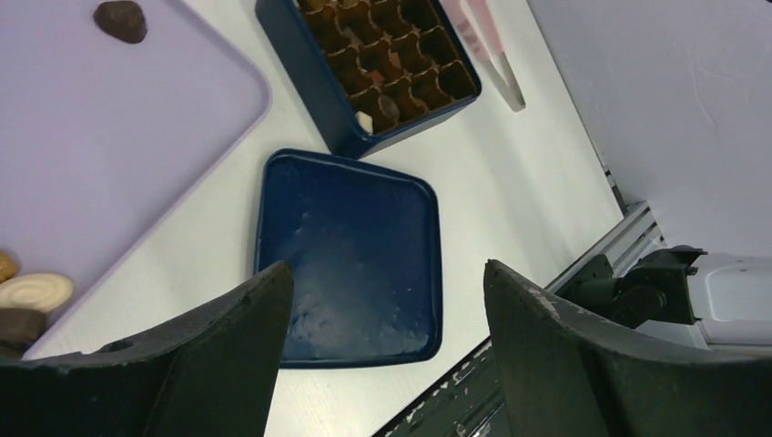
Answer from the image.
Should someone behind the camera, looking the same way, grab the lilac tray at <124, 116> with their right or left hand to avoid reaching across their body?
left

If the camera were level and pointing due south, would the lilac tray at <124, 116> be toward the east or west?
east

